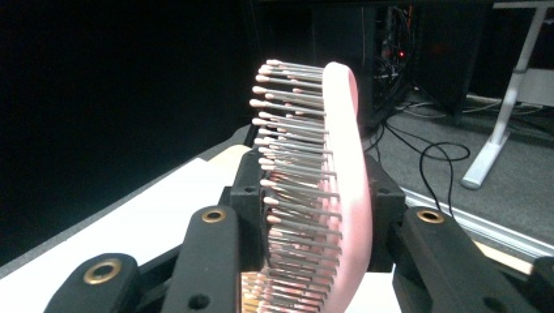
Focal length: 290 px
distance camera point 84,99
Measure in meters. 1.03
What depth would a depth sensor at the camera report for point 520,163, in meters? 1.26
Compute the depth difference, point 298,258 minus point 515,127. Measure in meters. -1.39
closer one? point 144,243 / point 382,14 point 144,243
